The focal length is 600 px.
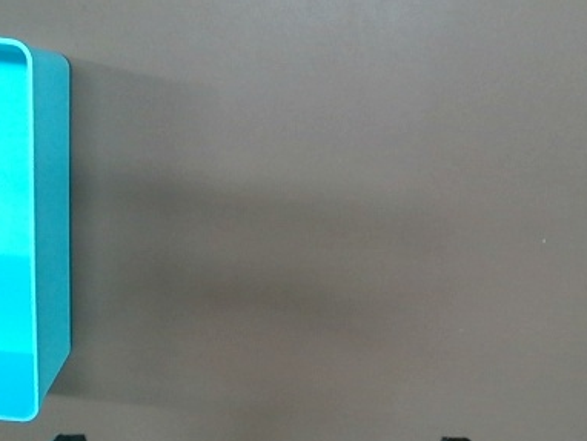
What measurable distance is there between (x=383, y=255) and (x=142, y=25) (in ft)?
1.015

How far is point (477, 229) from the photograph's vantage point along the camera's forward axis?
0.576 metres

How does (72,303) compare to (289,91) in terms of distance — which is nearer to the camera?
(289,91)

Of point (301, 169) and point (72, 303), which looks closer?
point (301, 169)

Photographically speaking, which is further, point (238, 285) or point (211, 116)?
point (238, 285)

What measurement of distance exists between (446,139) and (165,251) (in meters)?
0.290

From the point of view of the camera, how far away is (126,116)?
553 millimetres

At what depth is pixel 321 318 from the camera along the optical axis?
601mm

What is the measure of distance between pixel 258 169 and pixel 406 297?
194 mm

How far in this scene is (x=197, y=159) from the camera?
56.2 centimetres

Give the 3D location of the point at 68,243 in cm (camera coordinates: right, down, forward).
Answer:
(-21.8, 2.2, 57.8)

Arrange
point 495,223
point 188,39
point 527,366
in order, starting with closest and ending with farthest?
point 188,39
point 495,223
point 527,366

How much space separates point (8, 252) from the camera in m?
0.585

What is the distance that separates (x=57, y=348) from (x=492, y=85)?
475mm

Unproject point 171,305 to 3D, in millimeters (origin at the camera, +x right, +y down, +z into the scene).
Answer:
(-122, 85, 600)

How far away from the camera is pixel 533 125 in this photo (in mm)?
550

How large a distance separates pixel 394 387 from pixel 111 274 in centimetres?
31.2

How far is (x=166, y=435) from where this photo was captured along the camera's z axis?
25.12 inches

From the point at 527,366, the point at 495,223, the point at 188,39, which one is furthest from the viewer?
the point at 527,366

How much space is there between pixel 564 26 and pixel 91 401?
0.593 metres

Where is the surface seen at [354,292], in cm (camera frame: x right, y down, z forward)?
(6.1, 7.2, 59.4)

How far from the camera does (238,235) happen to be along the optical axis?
581mm

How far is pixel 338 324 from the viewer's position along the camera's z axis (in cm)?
60.3
